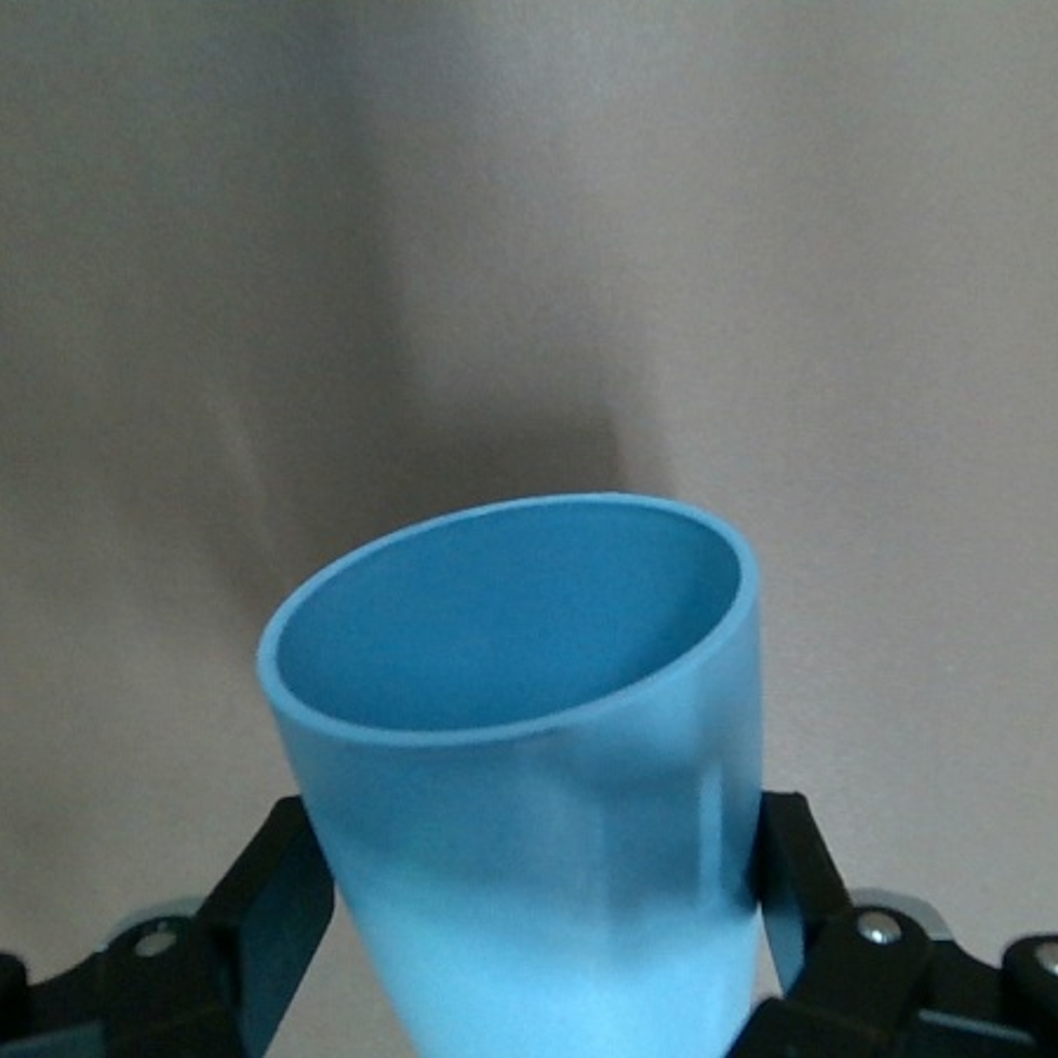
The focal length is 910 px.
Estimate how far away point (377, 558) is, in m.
0.162
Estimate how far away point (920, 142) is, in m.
0.198
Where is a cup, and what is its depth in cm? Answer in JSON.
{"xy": [513, 692], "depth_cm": 17.8}
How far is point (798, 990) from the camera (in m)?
0.096
